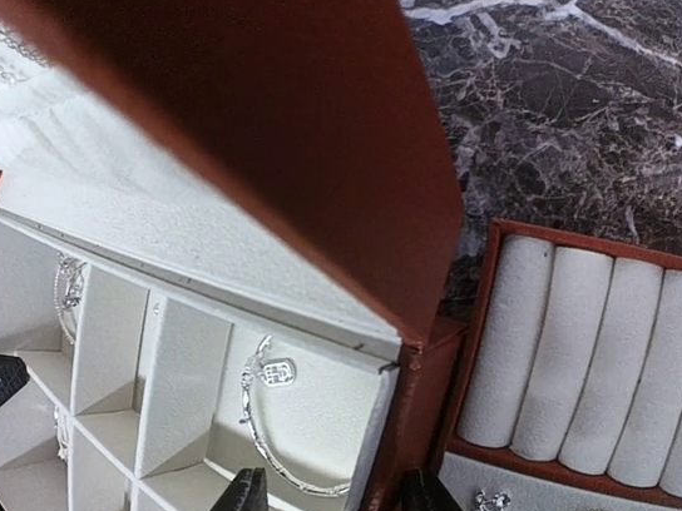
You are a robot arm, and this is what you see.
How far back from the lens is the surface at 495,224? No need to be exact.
106 millimetres

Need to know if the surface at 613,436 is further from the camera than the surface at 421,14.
no

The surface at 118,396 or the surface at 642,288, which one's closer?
the surface at 642,288

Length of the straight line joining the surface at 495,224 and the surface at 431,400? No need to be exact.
47 millimetres

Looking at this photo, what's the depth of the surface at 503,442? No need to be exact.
101 millimetres

